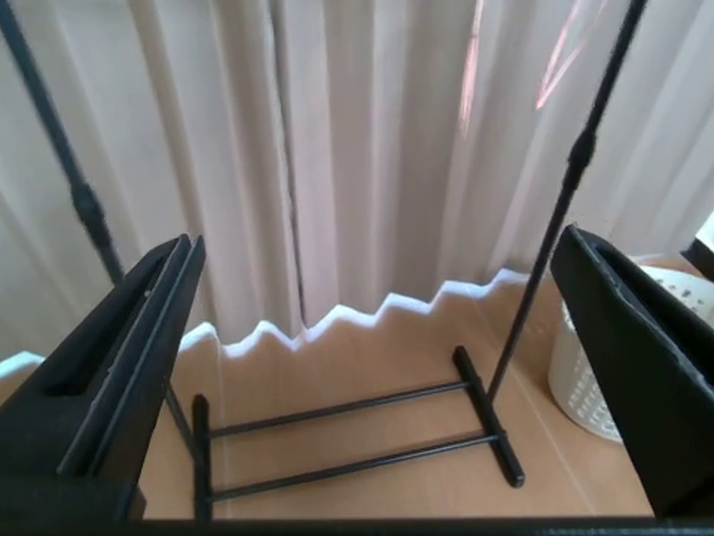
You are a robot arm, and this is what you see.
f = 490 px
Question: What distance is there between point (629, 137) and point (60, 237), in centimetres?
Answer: 144.7 cm

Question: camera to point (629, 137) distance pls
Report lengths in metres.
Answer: 1.324 m

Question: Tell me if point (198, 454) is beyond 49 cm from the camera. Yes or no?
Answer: yes

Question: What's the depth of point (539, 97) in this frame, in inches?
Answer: 44.9 in

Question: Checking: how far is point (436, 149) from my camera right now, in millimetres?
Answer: 1168 mm

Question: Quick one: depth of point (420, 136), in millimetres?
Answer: 1152 mm

